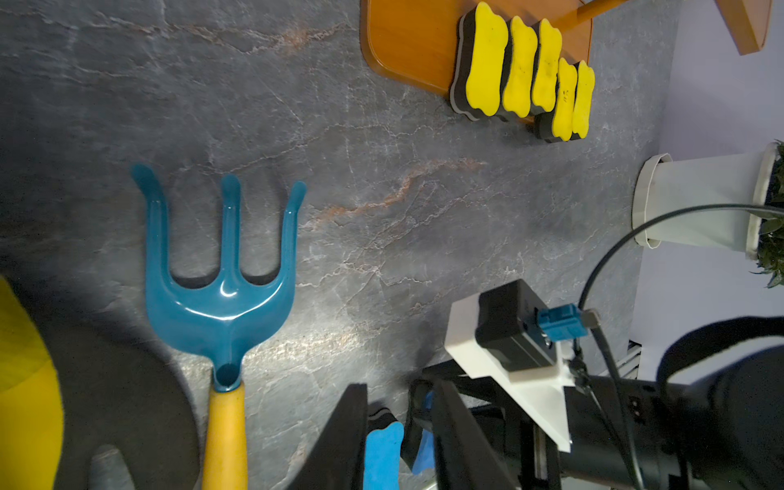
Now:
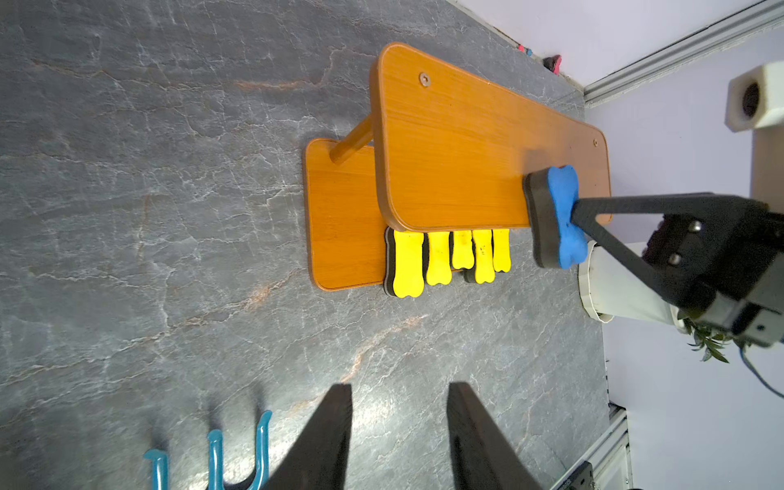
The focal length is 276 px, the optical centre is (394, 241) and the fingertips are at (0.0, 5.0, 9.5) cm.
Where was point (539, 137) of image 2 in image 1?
out of view
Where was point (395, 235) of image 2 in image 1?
[477, 18]
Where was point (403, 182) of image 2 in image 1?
out of view
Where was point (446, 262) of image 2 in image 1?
[526, 88]
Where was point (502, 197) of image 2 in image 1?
out of view
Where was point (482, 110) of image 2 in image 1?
out of view
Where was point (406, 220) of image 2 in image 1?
out of view
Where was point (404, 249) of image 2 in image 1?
[485, 45]
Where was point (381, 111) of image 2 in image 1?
out of view
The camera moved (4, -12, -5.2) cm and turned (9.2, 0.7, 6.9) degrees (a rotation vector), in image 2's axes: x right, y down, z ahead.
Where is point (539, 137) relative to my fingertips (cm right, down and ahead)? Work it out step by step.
Same point in image 1: out of view, so can't triangulate
Estimated depth ≈ 22.1 cm
Right of the camera ≈ 11.6 cm
Down from the camera ≈ -7.9 cm
From the fingertips = (right, down, depth) − fingertips = (11.6, -7.9, 22.1) − (0.0, 5.0, 9.5) = (11.6, -12.9, 12.6) cm
Would closing now pinch that exact spot? no
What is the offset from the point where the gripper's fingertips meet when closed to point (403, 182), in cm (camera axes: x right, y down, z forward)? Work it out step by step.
Same point in image 1: out of view, so can't triangulate
Estimated depth ≈ 14.4 cm
Right of the camera ≈ 0.4 cm
Down from the camera ≈ -2.9 cm
From the fingertips = (right, down, depth) − fingertips = (0.4, -2.9, 14.4) − (0.0, 5.0, 9.5) = (0.4, -7.9, 4.9) cm
Would closing now pinch that exact spot? no
